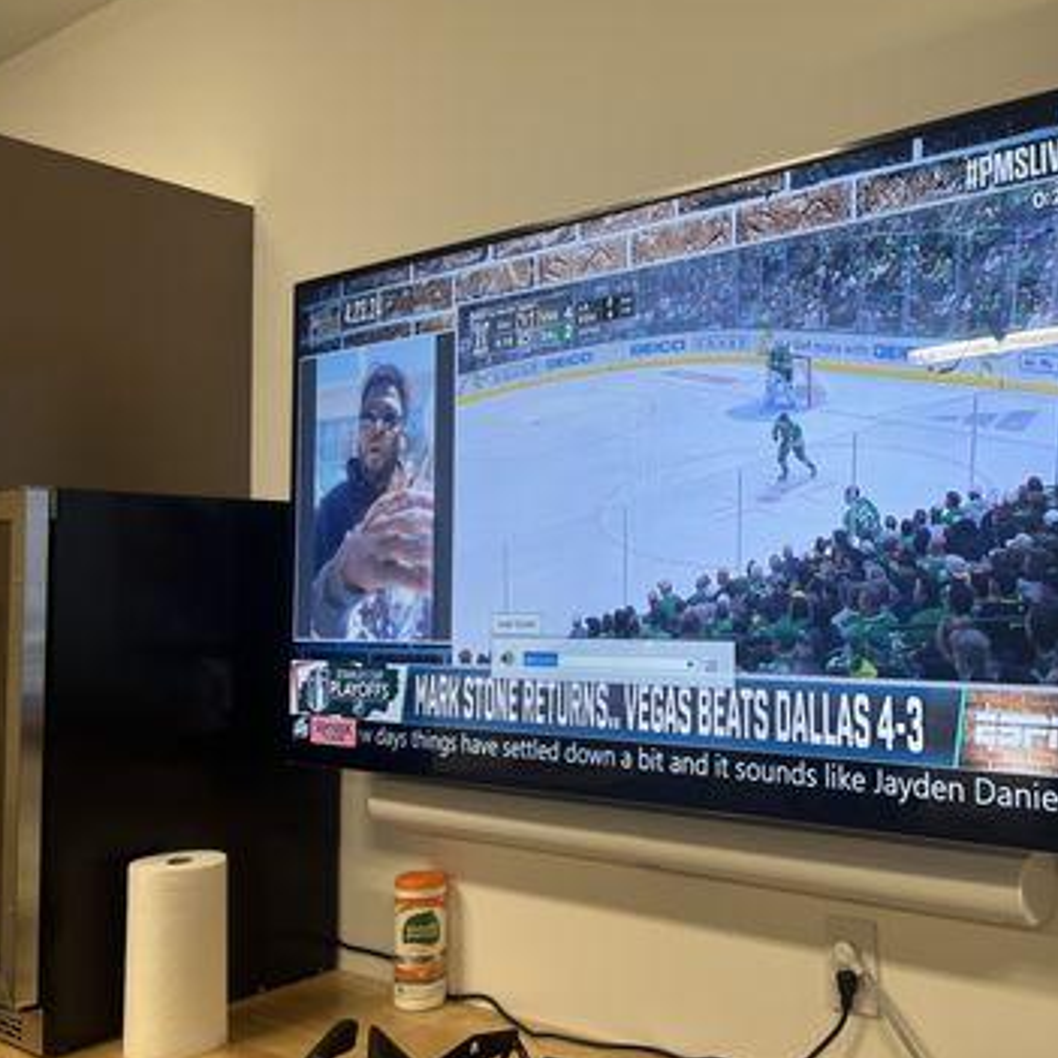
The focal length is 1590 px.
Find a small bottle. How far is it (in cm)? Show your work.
Pixel: (420, 938)
Edge pixels: (420, 869), (420, 1011)
Span in the image = 1011 - 869 = 142 px
True span ≈ 22.0 cm
Distance from the camera = focal length * true span / span in the image = 1590 * 22.0 / 142 = 246.3 cm
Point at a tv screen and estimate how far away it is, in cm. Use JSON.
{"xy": [746, 495], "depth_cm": 210.5}
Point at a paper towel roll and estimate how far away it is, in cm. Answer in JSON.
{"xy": [176, 957], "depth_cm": 225.8}
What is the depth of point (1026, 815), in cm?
185.6
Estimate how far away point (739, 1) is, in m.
2.318
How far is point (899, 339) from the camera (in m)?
1.992
